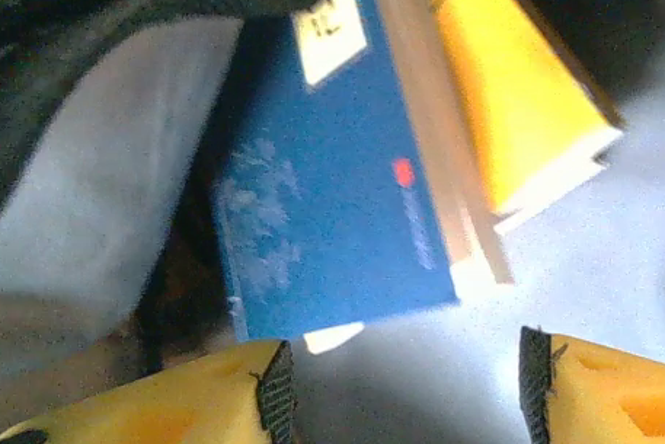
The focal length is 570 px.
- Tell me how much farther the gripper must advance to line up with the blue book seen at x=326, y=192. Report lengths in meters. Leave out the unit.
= 0.097
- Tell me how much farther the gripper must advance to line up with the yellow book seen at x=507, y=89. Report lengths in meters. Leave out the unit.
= 0.086
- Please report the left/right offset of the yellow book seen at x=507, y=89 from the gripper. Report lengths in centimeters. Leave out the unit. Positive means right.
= 3.0
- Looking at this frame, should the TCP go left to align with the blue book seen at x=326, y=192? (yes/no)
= Yes.
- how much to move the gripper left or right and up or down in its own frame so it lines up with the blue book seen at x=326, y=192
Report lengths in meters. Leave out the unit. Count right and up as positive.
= [-0.025, -0.023]
